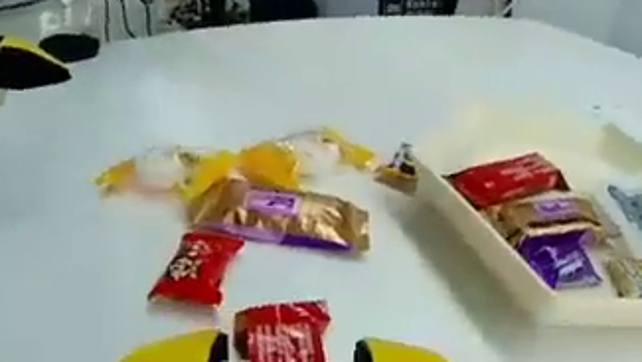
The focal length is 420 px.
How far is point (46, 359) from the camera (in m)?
0.130
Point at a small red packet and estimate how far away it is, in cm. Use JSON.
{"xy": [192, 275], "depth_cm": 16.5}
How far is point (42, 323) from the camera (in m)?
0.146
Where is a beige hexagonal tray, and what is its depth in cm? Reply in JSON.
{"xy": [591, 149], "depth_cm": 26.3}
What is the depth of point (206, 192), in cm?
21.8
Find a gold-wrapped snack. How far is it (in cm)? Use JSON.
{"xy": [275, 216], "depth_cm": 20.1}
